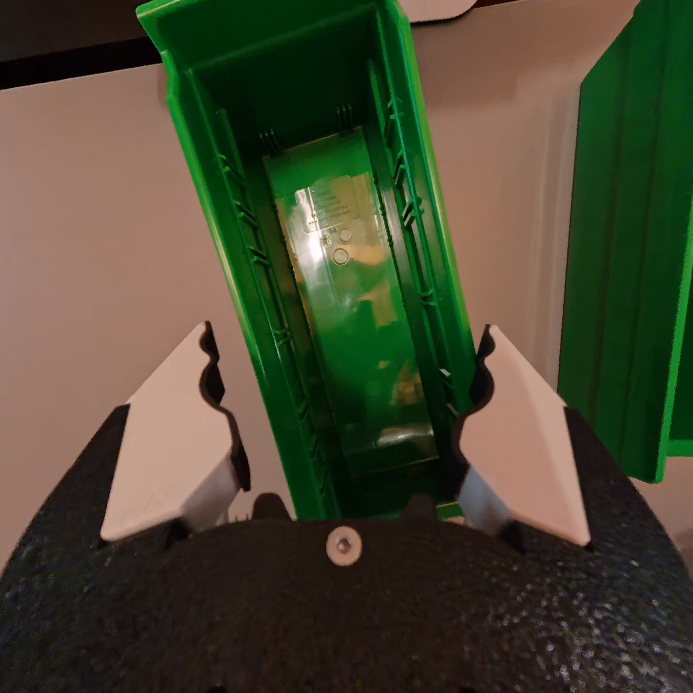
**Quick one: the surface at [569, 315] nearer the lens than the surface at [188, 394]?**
No

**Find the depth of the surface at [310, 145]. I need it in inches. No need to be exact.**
8 inches

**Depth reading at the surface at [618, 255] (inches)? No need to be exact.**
7 inches

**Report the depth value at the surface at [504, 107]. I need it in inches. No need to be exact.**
9 inches

